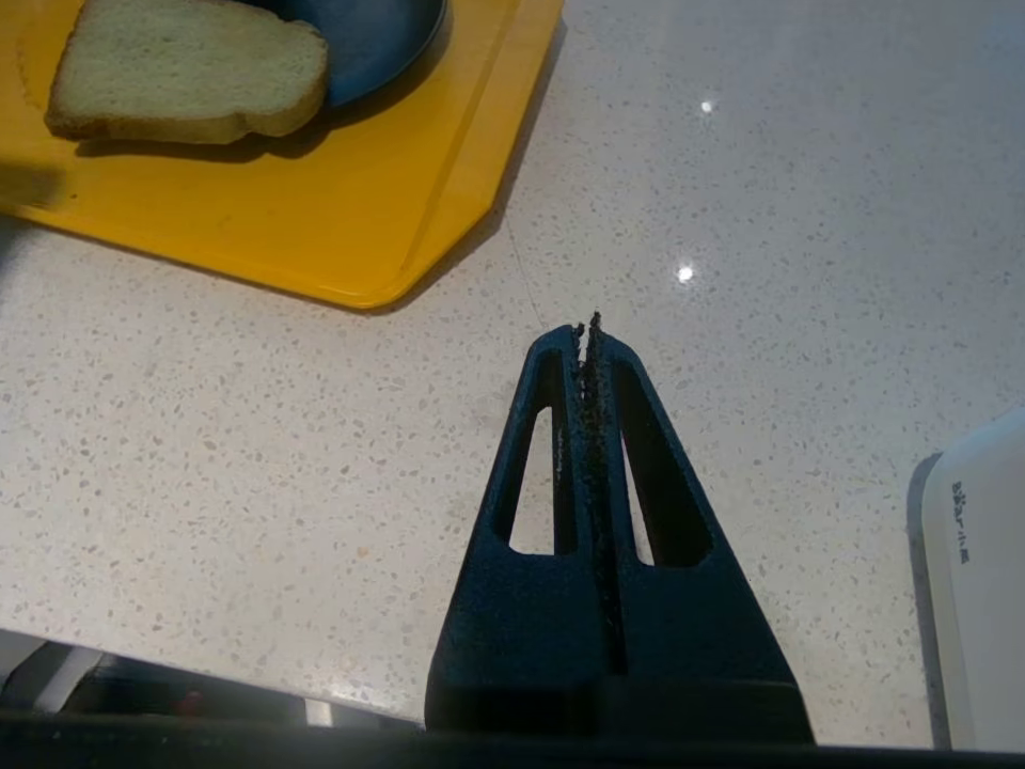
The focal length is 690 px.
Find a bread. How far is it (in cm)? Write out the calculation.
Position in the image: (185, 71)
Edges: (58, 66), (326, 75)
Size in the image = √((326 − 58)² + (75 − 66)²) = 268 px
True size ≈ 12.9 cm
Depth = focal length × true size / size in the image = 690 × 12.9 / 268 = 33.2 cm
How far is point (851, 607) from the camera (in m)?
0.300
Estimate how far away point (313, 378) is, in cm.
31.7
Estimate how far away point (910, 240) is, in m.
0.372
